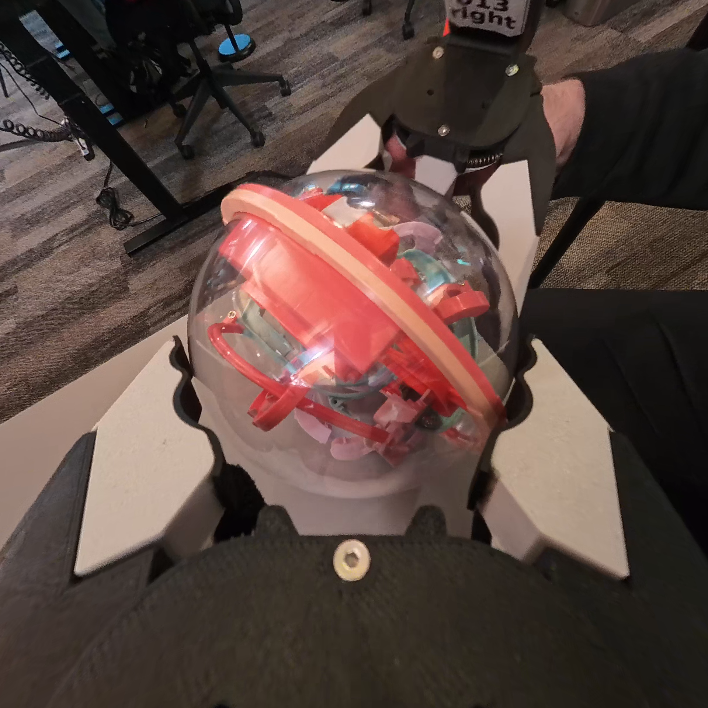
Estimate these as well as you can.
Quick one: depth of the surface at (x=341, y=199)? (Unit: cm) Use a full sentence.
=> In camera coordinates, the surface at (x=341, y=199) has a depth of 11 cm.
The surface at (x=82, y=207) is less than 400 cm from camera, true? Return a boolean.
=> True
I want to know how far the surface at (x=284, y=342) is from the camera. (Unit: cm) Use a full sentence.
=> The estimated depth of the surface at (x=284, y=342) from the camera is 10 cm.
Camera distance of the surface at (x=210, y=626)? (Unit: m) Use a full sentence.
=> The camera is separated from the surface at (x=210, y=626) by 0.04 m.
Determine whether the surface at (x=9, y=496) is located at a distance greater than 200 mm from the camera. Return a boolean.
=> True
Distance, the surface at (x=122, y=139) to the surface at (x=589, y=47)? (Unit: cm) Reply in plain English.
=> Straight-line distance, the surface at (x=122, y=139) to the surface at (x=589, y=47): 203 cm.
